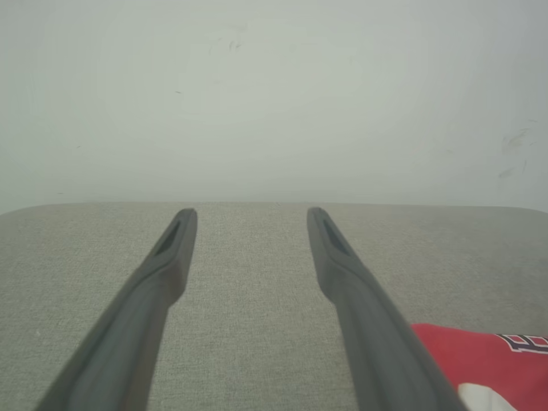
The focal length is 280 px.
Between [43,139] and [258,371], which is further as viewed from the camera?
[43,139]

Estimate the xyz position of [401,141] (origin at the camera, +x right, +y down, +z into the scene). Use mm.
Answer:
(304, -154, 677)

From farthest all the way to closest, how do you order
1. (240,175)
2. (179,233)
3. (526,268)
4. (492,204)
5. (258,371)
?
(492,204) → (240,175) → (526,268) → (258,371) → (179,233)

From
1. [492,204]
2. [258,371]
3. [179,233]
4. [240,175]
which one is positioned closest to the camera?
[179,233]

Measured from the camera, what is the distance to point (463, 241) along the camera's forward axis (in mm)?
440

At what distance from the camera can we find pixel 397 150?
68.6 cm

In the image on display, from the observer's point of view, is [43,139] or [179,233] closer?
[179,233]

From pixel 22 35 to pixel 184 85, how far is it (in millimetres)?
295

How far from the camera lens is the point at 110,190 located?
0.618 metres

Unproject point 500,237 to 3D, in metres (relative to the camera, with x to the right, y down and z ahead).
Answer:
(0.373, 0.052, 0.469)

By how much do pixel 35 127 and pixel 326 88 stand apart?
1.978 ft

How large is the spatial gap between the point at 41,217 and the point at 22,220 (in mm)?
28

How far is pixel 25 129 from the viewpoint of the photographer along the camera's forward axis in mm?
528

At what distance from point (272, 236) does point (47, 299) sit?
270 mm

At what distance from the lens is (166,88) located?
1.758 ft

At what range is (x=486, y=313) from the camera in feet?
1.025

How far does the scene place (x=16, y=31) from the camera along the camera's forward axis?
448mm

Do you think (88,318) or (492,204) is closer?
(88,318)

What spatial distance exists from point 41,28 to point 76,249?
420 mm

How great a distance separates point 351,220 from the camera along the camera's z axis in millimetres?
473

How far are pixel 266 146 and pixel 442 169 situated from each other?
1.530ft

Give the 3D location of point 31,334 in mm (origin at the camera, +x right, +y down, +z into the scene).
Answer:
(-218, 117, 238)

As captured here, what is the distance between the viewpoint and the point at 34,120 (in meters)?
0.524
